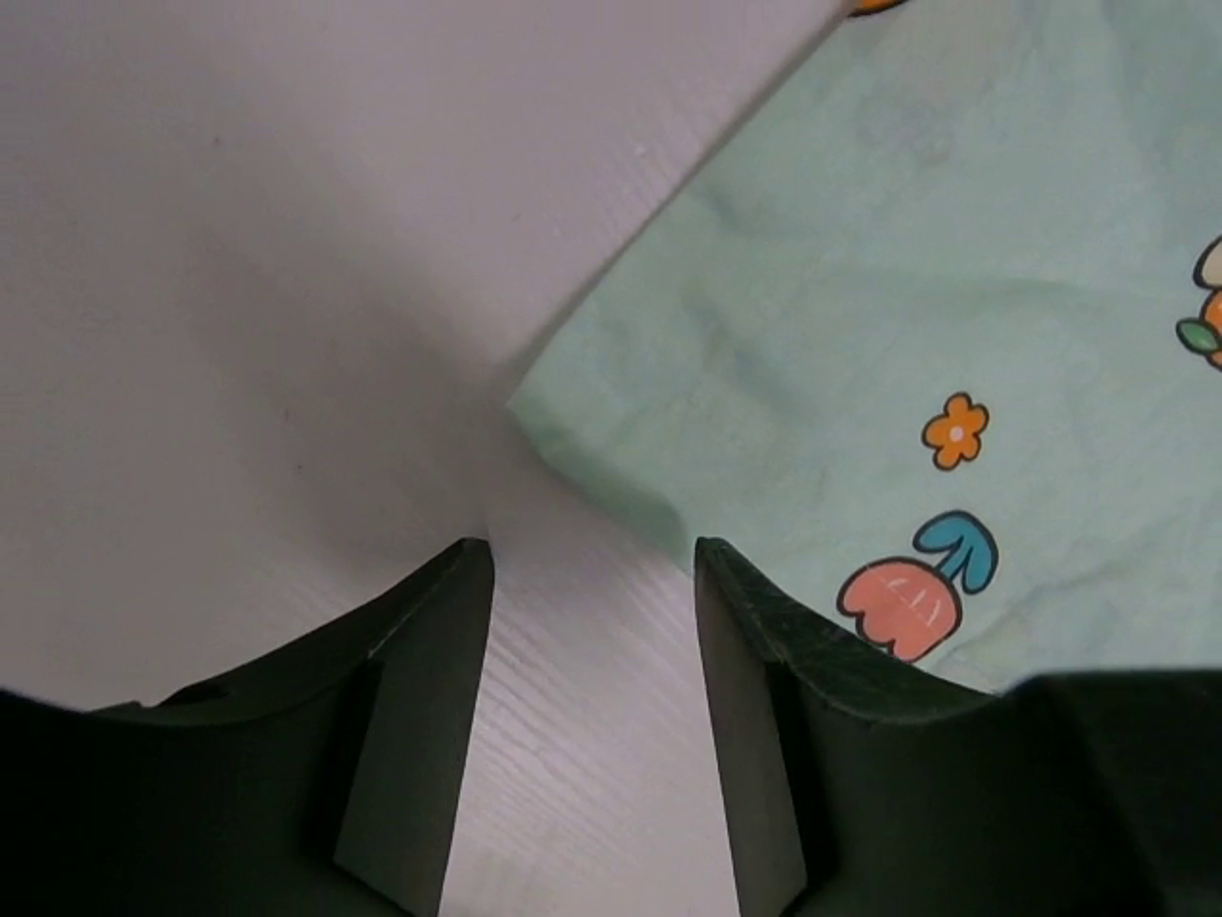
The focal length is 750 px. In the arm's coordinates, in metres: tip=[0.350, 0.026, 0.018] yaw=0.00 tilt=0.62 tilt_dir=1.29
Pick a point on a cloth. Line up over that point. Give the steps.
Cloth: at (905, 358)
Where the gripper would land: (583, 542)
Gap right in the image ≈ 0.067 m
Gap up in the image ≈ 0.036 m
Image right, in the arm's axes = (cos(yaw), sin(yaw)) = (cos(0.00), sin(0.00)) = (1.000, 0.000)
Image up, in the arm's axes = (-sin(yaw), cos(yaw)) = (0.000, 1.000)
Move = gap right * image right + gap up * image up = 0.067 * (1.000, 0.000) + 0.036 * (0.000, 1.000) = (0.067, 0.036) m
New position = tip + move = (0.350, 0.026) + (0.067, 0.036) = (0.417, 0.062) m
Distance to move = sqrt(0.067^2 + 0.036^2) = 0.076 m
Already lined up (within 0.02 m)? 0.076 >= 0.02, so no
